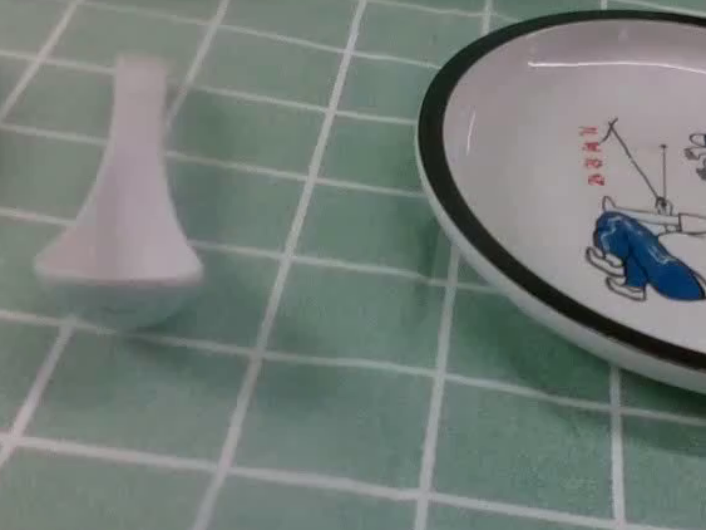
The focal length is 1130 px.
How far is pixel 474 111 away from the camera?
14.51 inches

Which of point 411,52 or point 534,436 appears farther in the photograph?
point 411,52

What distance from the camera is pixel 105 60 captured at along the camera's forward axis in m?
0.40

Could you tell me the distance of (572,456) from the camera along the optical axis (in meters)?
0.28

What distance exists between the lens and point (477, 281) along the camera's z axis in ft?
1.08

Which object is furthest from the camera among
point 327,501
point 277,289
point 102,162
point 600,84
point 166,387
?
point 600,84

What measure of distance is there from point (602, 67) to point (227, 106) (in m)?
0.13

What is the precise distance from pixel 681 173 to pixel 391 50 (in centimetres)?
11.9

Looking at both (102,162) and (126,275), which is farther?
(102,162)

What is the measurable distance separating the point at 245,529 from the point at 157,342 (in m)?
0.07

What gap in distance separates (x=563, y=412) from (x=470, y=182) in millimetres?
83

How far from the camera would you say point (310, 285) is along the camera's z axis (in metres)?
0.32

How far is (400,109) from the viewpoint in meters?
0.40

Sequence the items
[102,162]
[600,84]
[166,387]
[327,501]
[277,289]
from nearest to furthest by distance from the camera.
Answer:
[327,501] < [166,387] < [277,289] < [102,162] < [600,84]

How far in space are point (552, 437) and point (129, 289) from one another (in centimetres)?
11.5

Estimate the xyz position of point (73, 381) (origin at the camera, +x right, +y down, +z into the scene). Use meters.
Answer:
(-0.068, 0.029, 0.292)

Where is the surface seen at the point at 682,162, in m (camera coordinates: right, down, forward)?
(0.110, -0.035, 0.374)

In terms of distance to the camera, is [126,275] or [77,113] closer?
[126,275]

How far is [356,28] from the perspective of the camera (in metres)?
0.43

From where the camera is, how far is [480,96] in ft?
1.23

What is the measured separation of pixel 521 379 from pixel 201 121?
145 millimetres

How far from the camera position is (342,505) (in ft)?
0.87

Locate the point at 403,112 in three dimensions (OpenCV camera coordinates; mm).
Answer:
(17, -52, 395)
